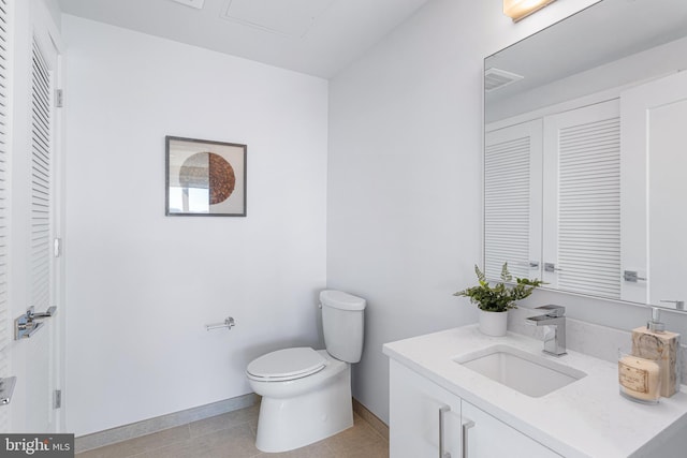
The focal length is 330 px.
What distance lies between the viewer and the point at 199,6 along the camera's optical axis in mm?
1772

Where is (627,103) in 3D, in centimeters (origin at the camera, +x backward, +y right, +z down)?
(-103, 87, -38)

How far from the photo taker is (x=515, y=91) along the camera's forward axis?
1.36m

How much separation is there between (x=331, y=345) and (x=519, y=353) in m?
1.25

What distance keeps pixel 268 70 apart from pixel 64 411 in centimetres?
245

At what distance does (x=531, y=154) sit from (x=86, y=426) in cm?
268

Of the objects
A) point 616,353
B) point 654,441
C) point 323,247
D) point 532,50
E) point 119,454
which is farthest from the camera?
point 323,247

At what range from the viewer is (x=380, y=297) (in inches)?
81.6

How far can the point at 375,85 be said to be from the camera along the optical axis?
2133 millimetres

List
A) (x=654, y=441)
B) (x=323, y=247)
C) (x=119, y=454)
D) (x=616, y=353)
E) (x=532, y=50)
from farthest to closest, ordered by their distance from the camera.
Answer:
(x=323, y=247)
(x=119, y=454)
(x=532, y=50)
(x=616, y=353)
(x=654, y=441)

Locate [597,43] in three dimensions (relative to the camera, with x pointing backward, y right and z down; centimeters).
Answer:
(-113, 86, -63)

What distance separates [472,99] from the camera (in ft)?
4.94

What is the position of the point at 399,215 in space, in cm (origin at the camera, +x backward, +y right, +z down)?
(-192, 32, -8)

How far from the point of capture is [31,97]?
48.2 inches

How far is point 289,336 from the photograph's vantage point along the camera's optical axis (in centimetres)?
251

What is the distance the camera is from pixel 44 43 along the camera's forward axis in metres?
1.43

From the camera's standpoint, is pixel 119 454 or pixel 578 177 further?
pixel 119 454

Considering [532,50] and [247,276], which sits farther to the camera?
[247,276]

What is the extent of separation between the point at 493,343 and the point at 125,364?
6.70ft

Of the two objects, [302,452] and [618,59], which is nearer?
[618,59]

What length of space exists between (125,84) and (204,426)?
216 centimetres

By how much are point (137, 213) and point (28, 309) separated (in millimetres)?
955

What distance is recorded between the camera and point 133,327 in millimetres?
2020
